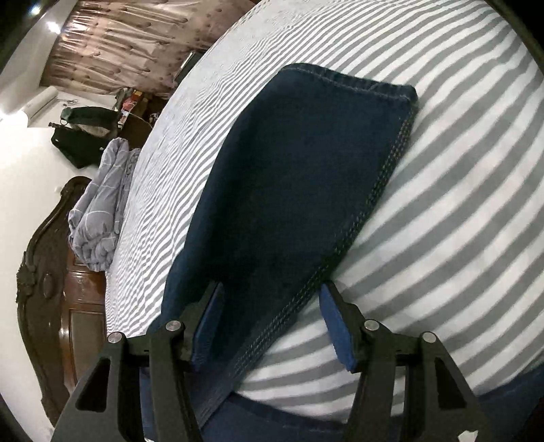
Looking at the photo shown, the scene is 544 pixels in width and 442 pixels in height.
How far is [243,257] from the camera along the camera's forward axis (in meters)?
0.140

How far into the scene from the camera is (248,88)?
246mm

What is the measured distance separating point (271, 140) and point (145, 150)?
3.344ft

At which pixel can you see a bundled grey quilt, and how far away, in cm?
(102, 204), 82.4 cm

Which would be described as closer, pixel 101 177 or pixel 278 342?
pixel 278 342

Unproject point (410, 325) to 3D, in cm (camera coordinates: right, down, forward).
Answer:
(7.0, 4.7, 8.0)

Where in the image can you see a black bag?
(82,136)

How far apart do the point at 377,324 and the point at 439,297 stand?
0.039m

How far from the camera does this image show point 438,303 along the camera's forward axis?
74 millimetres

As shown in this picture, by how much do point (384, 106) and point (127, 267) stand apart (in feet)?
2.266

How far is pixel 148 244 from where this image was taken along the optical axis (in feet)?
1.247

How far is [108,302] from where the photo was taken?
34.53 inches

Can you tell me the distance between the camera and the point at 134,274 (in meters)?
0.446

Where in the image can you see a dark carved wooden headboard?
[41,279]

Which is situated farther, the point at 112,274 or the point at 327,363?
the point at 112,274

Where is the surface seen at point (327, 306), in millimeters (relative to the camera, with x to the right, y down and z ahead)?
(29, 38, 100)

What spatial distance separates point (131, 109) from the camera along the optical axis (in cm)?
194.5

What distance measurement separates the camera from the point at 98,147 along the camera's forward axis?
1562mm

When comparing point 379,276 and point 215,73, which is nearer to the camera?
point 379,276

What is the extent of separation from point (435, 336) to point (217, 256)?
13.4 centimetres
